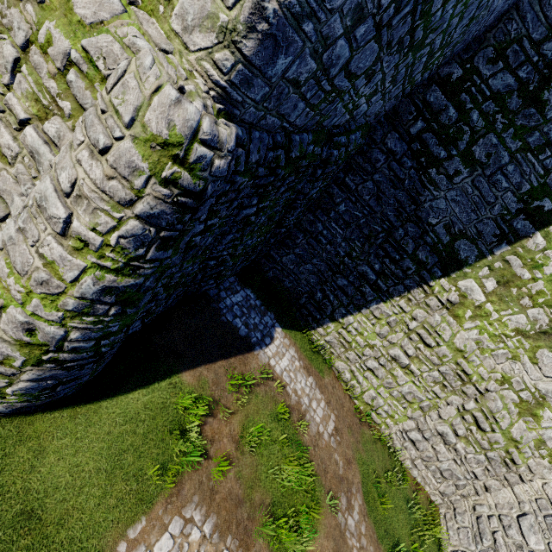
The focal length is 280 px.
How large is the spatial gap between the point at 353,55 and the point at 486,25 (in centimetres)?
667

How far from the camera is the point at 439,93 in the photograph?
8.75 meters

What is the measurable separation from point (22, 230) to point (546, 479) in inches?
701

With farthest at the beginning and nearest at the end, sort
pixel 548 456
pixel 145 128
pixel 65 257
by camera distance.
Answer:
pixel 548 456
pixel 65 257
pixel 145 128

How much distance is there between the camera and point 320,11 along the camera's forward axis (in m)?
2.98

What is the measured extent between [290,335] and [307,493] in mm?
4795

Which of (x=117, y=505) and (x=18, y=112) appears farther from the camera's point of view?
(x=117, y=505)

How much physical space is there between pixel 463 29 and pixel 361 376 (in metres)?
11.4

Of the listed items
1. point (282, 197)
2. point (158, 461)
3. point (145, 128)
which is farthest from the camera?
point (282, 197)

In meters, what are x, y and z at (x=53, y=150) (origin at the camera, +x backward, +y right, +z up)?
(-3.28, -2.65, 1.49)

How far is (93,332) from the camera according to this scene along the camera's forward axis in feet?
12.9

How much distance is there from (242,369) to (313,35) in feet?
24.3

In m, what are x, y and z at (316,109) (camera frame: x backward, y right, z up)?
(-5.19, 0.77, 3.14)

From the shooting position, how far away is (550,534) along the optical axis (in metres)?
9.70

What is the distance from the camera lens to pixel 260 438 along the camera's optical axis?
7520 mm

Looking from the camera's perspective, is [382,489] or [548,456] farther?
[548,456]

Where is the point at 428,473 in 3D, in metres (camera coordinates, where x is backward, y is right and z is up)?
(-11.99, 6.61, -8.56)

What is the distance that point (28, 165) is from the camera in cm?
340

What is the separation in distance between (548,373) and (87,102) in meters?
14.8

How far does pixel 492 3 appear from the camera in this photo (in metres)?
6.35

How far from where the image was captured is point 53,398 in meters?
4.78

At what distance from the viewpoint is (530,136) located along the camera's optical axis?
8273mm
